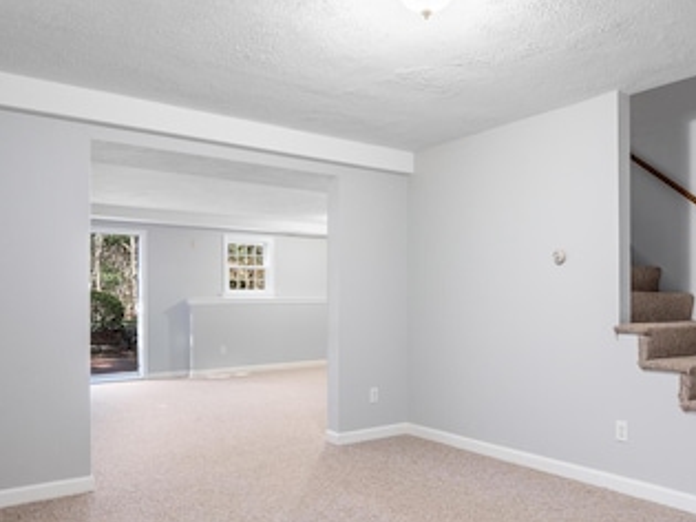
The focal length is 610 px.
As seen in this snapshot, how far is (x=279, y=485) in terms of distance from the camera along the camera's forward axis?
3.71 meters

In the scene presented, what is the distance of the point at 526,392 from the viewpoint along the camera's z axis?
13.3ft

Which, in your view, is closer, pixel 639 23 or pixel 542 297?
pixel 639 23

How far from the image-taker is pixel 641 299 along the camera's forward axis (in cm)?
381

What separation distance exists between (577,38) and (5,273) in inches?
127

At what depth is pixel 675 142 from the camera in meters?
4.21

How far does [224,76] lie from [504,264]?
221 centimetres

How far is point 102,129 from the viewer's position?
3851mm

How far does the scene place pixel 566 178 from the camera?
152 inches

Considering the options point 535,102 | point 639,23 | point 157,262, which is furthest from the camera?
point 157,262

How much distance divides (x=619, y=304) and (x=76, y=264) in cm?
320

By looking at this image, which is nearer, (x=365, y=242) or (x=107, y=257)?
(x=365, y=242)

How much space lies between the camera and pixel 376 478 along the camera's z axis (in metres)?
3.80

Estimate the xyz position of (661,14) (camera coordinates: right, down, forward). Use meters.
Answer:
(1.35, -1.05, 2.60)

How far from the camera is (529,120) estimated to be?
13.6ft

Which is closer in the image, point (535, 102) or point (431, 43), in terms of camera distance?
point (431, 43)

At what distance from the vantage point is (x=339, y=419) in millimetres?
4709

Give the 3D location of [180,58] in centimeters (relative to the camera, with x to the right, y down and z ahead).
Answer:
(-84, -101, 323)

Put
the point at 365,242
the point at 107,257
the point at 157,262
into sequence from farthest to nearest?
the point at 107,257
the point at 157,262
the point at 365,242

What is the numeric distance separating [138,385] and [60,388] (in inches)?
187

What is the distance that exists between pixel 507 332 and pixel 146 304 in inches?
243

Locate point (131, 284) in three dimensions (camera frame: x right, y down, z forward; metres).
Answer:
(-4.08, 0.48, 11.98)

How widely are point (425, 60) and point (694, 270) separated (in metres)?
2.42
